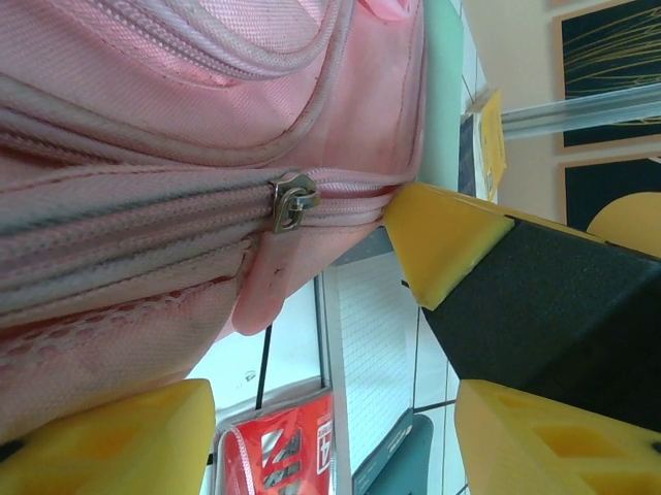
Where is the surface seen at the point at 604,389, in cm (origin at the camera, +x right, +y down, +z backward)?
(7.1, 3.6, -10.3)

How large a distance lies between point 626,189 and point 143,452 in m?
0.863

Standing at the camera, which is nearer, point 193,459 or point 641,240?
point 193,459

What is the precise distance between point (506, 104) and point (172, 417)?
863 mm

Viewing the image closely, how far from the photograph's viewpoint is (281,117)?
124 millimetres

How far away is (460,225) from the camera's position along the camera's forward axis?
0.366 feet

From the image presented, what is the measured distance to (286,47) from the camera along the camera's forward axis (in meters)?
0.116

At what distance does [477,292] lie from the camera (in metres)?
0.108

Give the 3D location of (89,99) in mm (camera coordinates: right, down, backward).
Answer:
(-43, -27, -73)

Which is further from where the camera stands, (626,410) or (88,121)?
(626,410)

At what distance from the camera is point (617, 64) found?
663 mm

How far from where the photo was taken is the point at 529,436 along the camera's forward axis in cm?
6.6

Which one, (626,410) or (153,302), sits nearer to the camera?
(153,302)

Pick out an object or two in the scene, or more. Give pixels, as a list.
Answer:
- zipper slider (291,199)

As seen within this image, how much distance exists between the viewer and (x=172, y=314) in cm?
8.0

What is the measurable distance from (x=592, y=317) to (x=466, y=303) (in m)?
0.029

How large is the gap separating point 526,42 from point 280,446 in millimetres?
697

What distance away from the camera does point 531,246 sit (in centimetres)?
10.1
